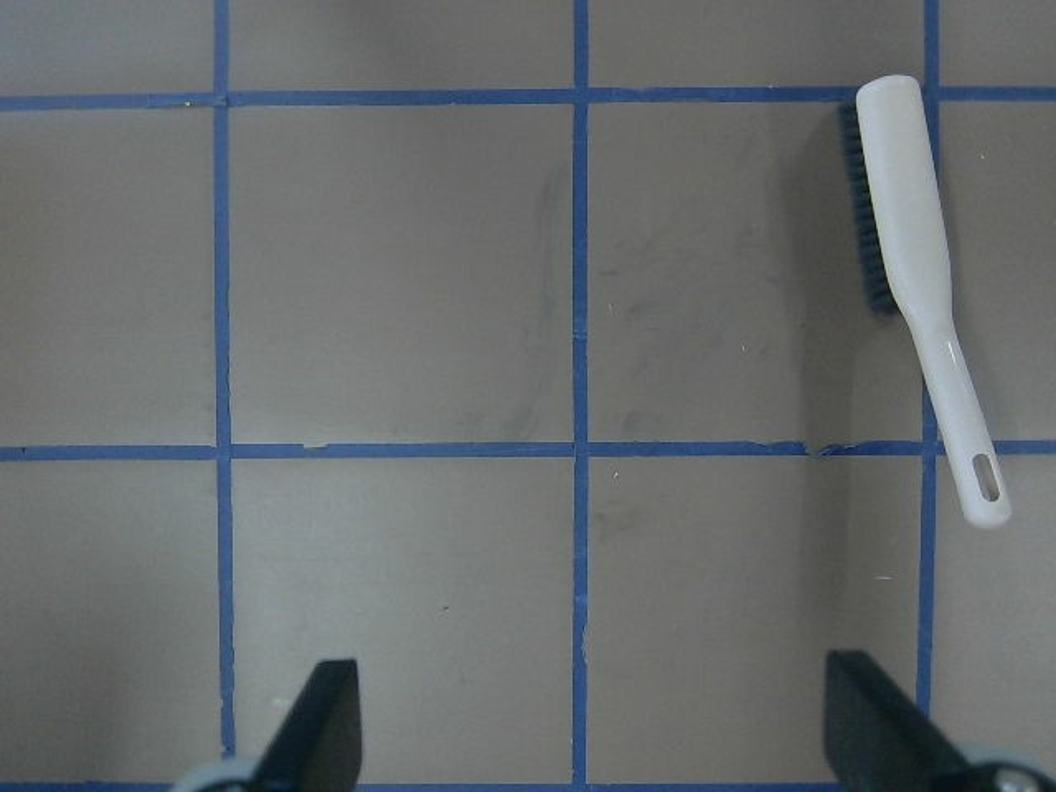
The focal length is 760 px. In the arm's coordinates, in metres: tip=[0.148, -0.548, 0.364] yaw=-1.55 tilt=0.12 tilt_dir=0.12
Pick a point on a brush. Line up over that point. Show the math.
Brush: pixel (903, 251)
Where the gripper would land: (558, 493)
Error right in the image ≈ 0.214 m
Error up in the image ≈ 0.150 m
Image right, in the arm's axes = (cos(yaw), sin(yaw)) = (cos(-1.55), sin(-1.55)) = (0.021, -1.000)
Image up, in the arm's axes = (-sin(yaw), cos(yaw)) = (1.000, 0.021)
Move = error right * image right + error up * image up = 0.214 * (0.021, -1.000) + 0.150 * (1.000, 0.021) = (0.154, -0.211) m
Goal = tip + move = (0.148, -0.548) + (0.154, -0.211) = (0.302, -0.759) m
Distance to move = sqrt(0.154^2 + (-0.211)^2) = 0.261 m
Lined up before moving (within 0.02 m)? 0.261 >= 0.02, so no
